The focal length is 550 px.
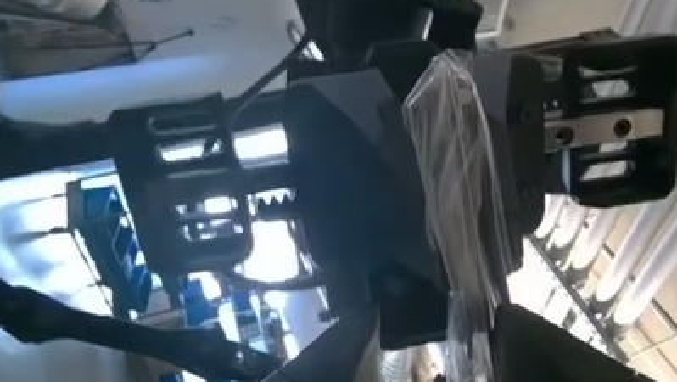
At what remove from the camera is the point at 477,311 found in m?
0.105

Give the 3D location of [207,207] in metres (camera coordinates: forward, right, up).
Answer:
(0.186, -0.042, -0.006)

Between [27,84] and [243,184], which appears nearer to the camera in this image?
[243,184]

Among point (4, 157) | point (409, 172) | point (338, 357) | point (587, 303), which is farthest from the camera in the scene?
point (587, 303)

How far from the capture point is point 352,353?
78 mm

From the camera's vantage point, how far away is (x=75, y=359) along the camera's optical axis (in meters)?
4.244

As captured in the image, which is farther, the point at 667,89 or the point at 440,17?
the point at 440,17

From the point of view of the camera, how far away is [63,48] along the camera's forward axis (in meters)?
4.294

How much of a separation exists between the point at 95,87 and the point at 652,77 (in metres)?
4.595

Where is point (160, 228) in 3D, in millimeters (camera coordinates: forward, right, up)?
(183, -57, -12)

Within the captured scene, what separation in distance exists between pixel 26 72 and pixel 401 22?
15.459ft

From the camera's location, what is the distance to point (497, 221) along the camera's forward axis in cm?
11.1

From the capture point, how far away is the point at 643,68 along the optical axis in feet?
0.577

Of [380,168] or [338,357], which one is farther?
[380,168]

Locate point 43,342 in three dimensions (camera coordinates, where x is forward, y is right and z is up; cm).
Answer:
(77.0, -39.6, -20.5)

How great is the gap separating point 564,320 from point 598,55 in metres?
2.329

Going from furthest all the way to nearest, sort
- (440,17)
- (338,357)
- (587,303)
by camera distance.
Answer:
(587,303) → (440,17) → (338,357)

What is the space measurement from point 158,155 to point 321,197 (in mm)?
55

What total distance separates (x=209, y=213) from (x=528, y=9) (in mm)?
2884

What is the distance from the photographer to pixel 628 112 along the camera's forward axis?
0.178 meters

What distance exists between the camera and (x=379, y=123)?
0.469 feet

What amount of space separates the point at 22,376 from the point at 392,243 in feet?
12.647

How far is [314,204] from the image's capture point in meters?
0.164
